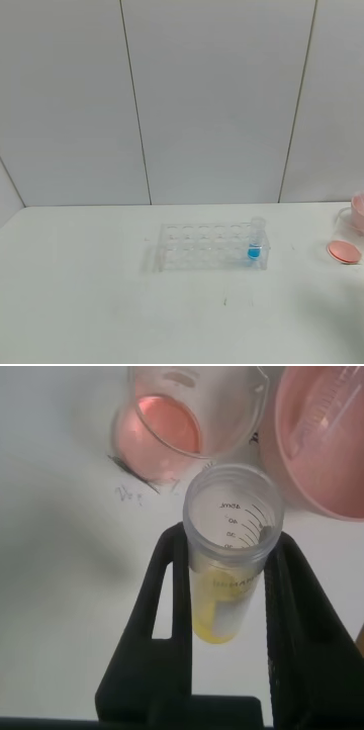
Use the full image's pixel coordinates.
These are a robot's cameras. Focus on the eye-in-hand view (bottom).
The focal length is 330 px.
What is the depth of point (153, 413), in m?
0.274
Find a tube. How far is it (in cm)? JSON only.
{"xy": [225, 604], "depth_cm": 12.9}
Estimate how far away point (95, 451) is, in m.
0.262
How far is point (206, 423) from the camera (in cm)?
28.8
